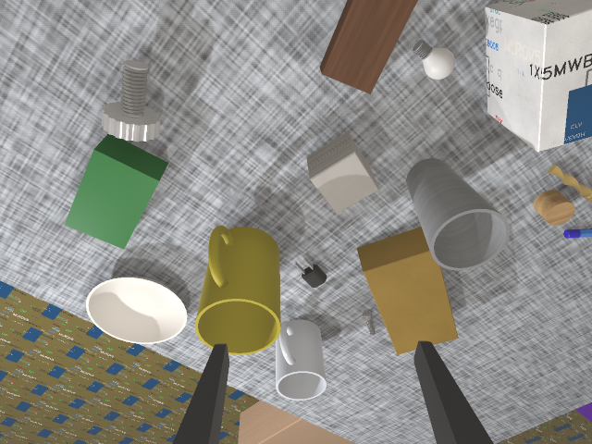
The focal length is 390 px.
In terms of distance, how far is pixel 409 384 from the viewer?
652mm

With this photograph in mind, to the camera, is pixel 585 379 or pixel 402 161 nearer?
pixel 402 161

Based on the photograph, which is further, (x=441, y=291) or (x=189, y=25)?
(x=441, y=291)

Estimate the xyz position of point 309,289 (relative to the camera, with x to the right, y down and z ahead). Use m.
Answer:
(0.018, 0.089, 0.513)

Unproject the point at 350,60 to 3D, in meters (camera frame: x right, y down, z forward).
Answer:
(0.046, -0.136, 0.327)

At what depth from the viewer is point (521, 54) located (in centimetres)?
29.4

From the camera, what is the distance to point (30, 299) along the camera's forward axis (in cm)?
162.7

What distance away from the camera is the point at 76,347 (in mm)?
1816

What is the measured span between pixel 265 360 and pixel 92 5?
494 mm

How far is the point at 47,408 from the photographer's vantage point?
209.6 centimetres

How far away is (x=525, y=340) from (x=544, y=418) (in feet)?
0.866

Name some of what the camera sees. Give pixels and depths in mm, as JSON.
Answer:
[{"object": "bulb", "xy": [435, 59], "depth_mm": 331}, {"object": "bolt", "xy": [131, 108], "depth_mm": 335}, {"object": "cup", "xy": [450, 203], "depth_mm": 331}, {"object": "mug", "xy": [240, 282], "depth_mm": 376}, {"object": "block", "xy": [341, 173], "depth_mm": 360}, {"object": "plug", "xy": [313, 274], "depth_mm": 476}]

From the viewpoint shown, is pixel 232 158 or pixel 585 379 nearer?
pixel 232 158

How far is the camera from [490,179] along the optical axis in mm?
428

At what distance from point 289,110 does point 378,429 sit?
0.637m

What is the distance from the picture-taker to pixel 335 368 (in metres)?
0.618

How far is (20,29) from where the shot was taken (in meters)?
0.325

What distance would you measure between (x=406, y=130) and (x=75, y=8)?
0.312 meters
